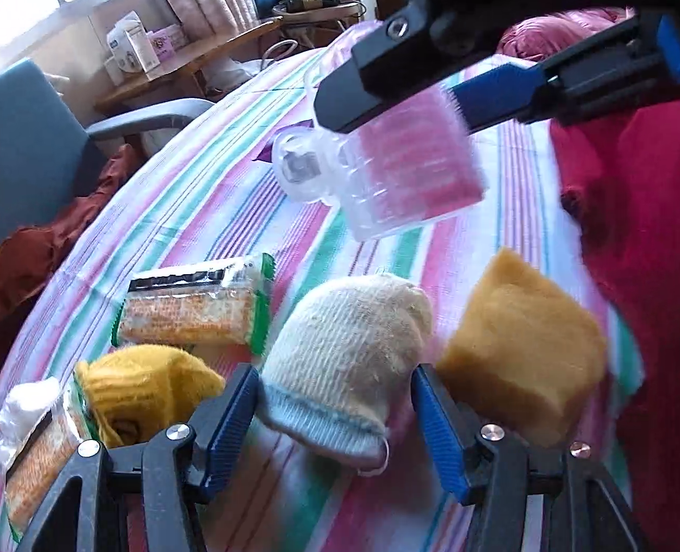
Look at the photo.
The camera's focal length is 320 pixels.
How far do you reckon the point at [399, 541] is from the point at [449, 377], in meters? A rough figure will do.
Approximately 0.07 meters.
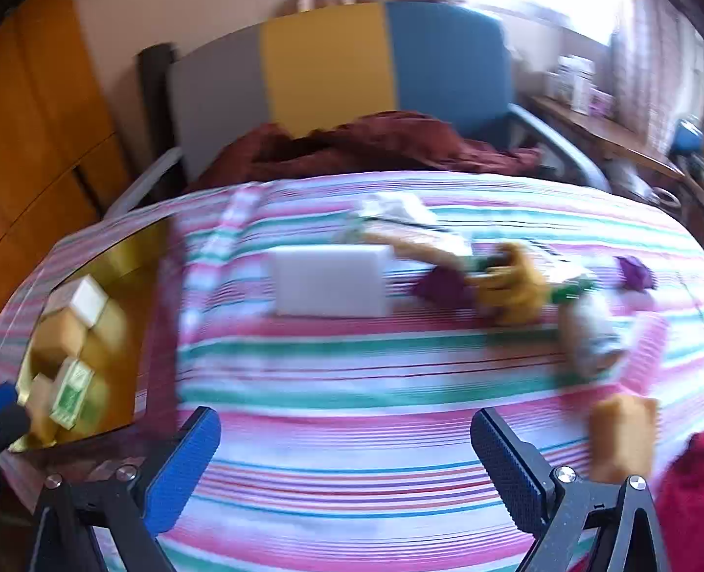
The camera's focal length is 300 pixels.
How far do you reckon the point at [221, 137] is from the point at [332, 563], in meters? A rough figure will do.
Approximately 1.09 meters.
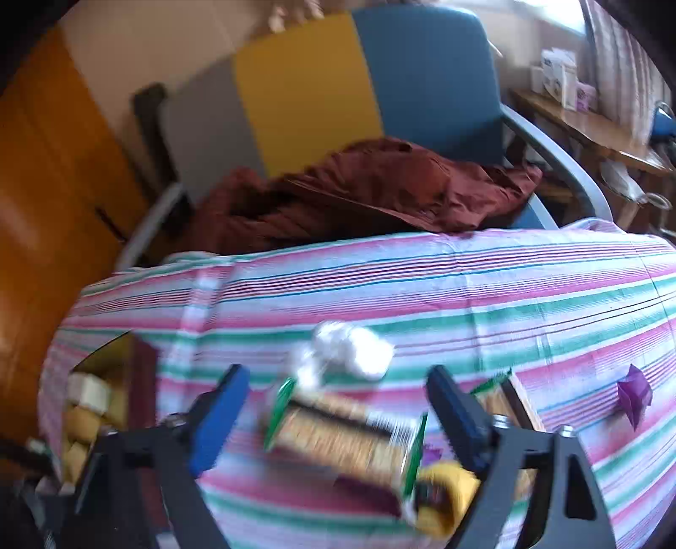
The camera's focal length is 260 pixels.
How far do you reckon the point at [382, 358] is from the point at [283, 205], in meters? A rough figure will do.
Approximately 0.31 meters.
